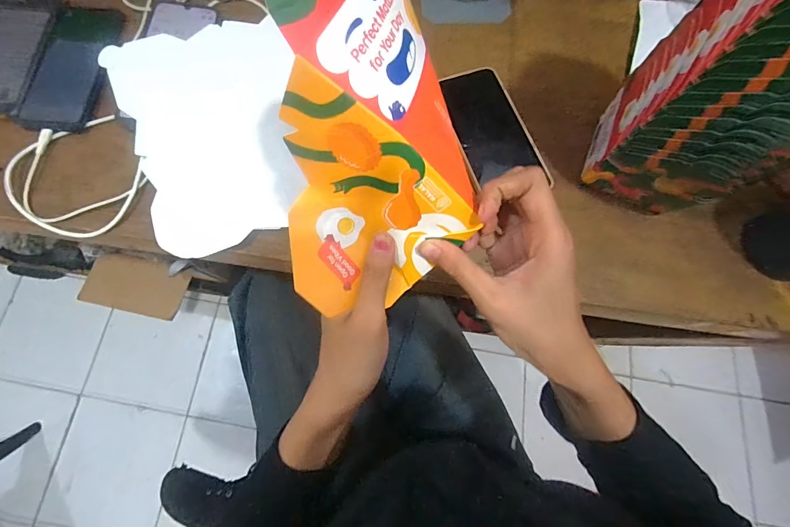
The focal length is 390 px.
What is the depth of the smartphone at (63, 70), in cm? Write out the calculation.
Opposite edges: (99, 9), (47, 129)
True span parallel to the image plane ≈ 14.9 cm
Span in the image = sqrt((99 - 47)^2 + (129 - 9)^2) = 131 px
Depth = focal length * true span / span in the image = 390 * 14.9 / 131 = 44.4 cm
